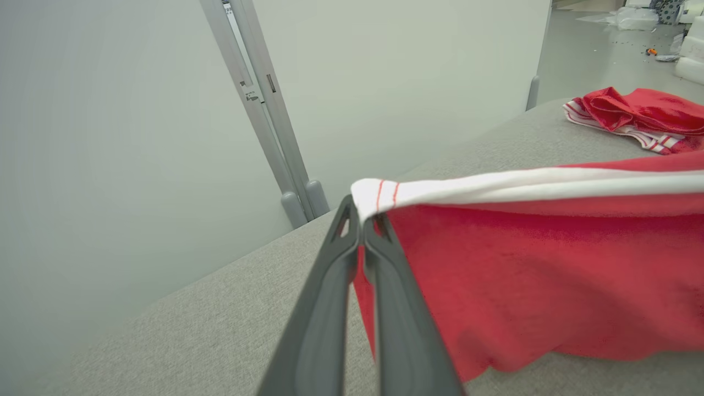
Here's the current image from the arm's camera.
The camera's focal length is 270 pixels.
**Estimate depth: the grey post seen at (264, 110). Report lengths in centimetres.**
roughly 53.9cm

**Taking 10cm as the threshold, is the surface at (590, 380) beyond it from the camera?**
yep

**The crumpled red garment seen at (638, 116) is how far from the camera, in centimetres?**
roughly 35.6cm

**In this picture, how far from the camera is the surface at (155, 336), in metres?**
roughly 0.259m

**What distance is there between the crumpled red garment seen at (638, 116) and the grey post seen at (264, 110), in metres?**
roughly 0.607m

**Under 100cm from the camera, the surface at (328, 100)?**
yep

